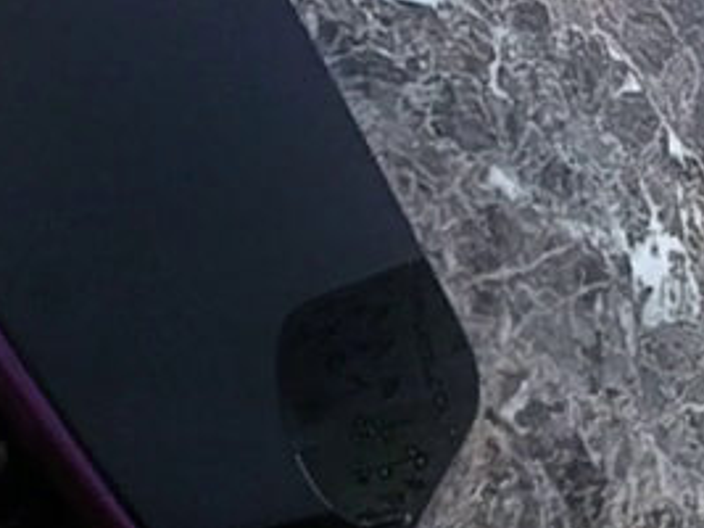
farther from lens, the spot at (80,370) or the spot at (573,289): the spot at (573,289)
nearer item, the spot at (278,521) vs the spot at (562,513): the spot at (278,521)
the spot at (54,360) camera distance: 8.4 cm
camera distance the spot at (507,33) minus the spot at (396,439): 5.2 cm
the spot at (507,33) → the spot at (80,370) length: 12.0 cm
